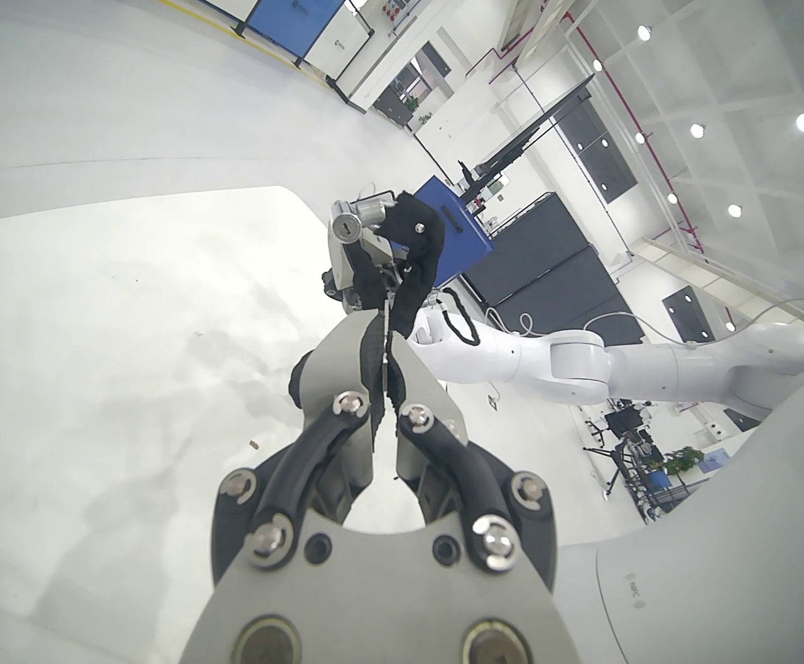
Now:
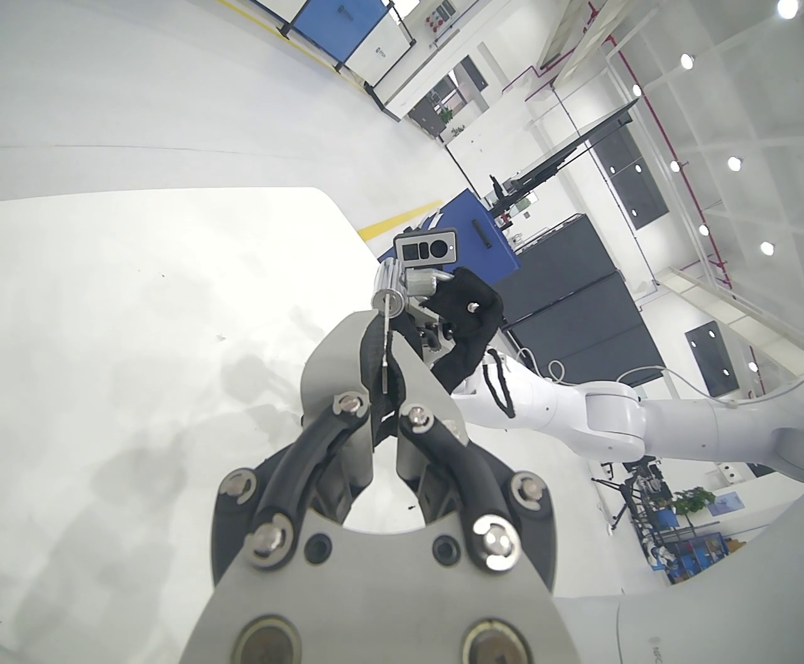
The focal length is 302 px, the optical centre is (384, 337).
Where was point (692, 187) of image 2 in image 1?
[658, 157]
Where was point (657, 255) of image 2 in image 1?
[629, 227]
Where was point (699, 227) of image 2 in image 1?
[668, 196]
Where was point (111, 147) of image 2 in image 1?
[73, 162]
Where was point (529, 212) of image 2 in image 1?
[503, 195]
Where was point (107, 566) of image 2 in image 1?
[106, 538]
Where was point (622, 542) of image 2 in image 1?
[617, 505]
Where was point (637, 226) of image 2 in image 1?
[608, 200]
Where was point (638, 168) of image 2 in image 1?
[604, 143]
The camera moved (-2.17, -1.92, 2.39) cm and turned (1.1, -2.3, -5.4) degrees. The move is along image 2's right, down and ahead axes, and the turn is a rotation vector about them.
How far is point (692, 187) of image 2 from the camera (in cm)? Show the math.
In image 1: (658, 157)
Lens distortion: too large to triangulate
Depth by eye ≈ 472.8 cm
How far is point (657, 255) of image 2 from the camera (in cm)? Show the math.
In image 1: (629, 227)
Lens distortion: too large to triangulate
Depth by eye ≈ 542.7 cm
